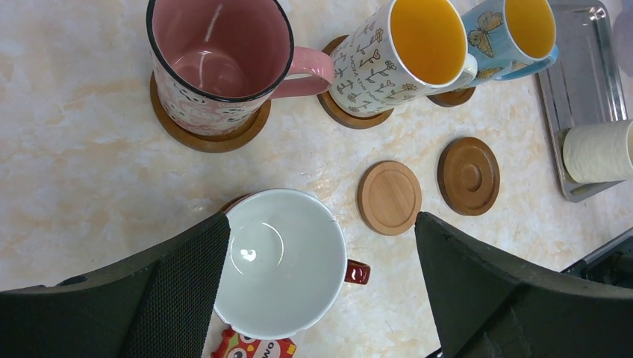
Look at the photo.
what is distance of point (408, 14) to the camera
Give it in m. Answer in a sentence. It's roughly 0.286 m from the lens.
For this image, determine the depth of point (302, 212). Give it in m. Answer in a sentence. The depth is 0.271 m.
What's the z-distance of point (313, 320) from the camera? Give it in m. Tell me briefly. 0.249 m, roughly.
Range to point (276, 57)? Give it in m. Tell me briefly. 0.229 m.
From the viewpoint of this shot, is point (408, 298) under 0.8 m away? yes
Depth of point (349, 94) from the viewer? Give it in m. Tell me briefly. Roughly 0.325 m.
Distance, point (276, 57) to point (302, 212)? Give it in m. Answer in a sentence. They're about 0.124 m apart.
